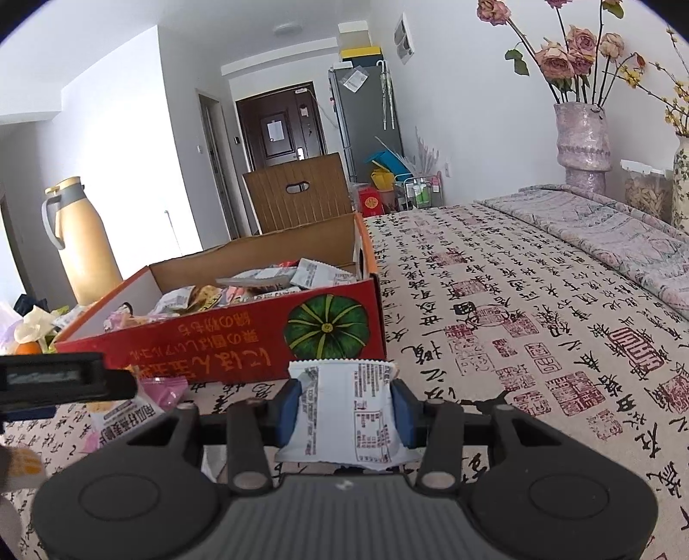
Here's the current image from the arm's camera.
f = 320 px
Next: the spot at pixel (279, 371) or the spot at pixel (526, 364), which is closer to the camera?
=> spot at pixel (526, 364)
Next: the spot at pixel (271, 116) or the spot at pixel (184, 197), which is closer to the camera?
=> spot at pixel (184, 197)
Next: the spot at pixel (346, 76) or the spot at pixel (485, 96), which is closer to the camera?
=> spot at pixel (485, 96)
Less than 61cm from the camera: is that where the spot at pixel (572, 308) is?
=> Yes
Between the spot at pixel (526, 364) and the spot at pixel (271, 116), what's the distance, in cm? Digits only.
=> 499.2
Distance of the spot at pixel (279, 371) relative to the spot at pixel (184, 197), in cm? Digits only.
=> 282.0
